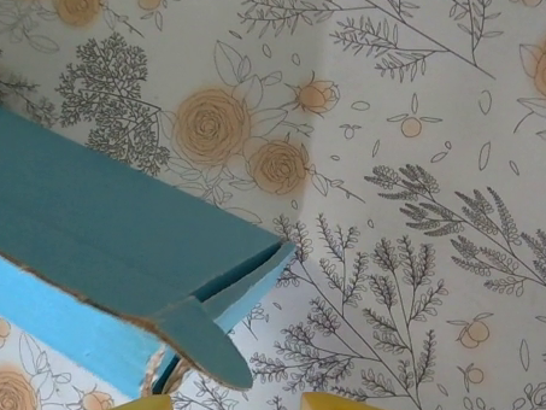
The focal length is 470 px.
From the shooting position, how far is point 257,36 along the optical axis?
0.244 metres

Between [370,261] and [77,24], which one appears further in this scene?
[77,24]

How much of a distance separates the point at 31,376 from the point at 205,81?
190 mm

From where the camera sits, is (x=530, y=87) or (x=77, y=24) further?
(x=77, y=24)

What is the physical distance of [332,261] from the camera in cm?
23.2

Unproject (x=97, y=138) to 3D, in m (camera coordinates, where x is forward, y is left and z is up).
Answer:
(0.253, 0.096, 0.037)

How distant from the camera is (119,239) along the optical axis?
138 millimetres

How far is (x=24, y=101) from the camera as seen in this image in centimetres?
26.0

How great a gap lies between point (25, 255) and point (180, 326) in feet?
0.132

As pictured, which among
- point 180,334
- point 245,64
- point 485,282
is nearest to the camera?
point 180,334

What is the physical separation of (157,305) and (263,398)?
14.8 cm

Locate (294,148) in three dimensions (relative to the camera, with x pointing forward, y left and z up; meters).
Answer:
(0.238, -0.010, 0.027)

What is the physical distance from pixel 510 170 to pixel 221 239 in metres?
0.137

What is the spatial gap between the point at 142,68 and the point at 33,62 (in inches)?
2.67

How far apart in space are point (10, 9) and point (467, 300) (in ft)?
0.957

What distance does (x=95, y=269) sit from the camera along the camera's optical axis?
4.40 inches

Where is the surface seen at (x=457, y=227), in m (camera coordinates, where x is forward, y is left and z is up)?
(0.225, -0.085, -0.011)

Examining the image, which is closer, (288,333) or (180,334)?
(180,334)

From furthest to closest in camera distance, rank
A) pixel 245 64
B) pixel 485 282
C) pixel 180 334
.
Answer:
pixel 245 64, pixel 485 282, pixel 180 334

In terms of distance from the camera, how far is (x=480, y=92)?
22.8 cm

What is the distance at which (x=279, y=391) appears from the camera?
231mm

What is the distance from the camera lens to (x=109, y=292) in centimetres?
10.3

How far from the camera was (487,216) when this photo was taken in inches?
8.82
